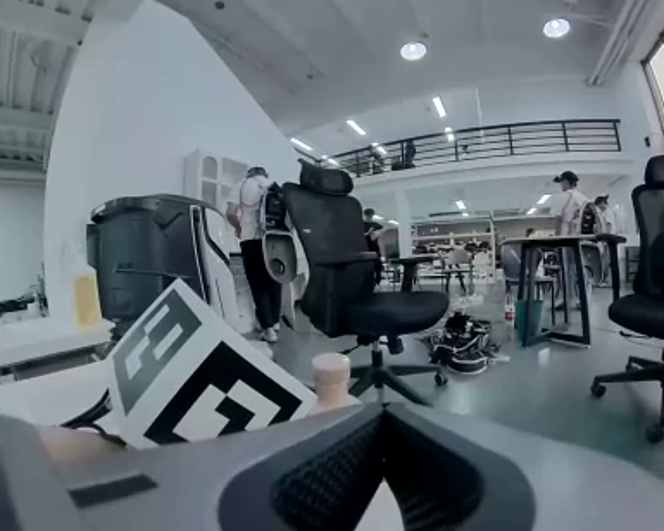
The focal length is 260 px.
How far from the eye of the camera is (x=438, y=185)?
559.8 cm

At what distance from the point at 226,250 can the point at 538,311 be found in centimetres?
218.7

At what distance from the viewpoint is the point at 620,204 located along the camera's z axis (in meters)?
3.57

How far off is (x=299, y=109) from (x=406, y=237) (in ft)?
15.52

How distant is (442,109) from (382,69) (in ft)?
6.15

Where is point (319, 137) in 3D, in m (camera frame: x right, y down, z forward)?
(-0.464, -3.902, 7.595)

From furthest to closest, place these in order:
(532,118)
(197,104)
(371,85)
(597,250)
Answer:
(371,85) > (532,118) > (197,104) > (597,250)

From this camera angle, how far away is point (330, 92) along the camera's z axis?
6389 millimetres

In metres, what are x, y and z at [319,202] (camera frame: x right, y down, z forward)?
(-0.064, -0.308, 1.276)

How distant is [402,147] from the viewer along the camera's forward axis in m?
6.43

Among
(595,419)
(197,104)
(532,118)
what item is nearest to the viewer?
(595,419)

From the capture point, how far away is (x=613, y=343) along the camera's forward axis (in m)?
1.12

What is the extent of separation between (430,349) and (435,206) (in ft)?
19.70

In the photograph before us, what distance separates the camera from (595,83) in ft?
11.09

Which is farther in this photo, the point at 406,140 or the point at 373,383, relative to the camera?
the point at 406,140

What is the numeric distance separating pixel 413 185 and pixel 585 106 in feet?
15.40

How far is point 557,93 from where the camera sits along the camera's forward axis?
13.120 ft

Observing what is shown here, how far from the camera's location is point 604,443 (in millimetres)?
472

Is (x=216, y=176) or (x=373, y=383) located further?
(x=216, y=176)

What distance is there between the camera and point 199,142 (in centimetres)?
274.8

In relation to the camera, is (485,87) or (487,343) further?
(485,87)

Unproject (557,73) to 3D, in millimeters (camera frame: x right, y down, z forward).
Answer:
(4916, -4607, 3780)

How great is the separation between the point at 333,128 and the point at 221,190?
5.73m
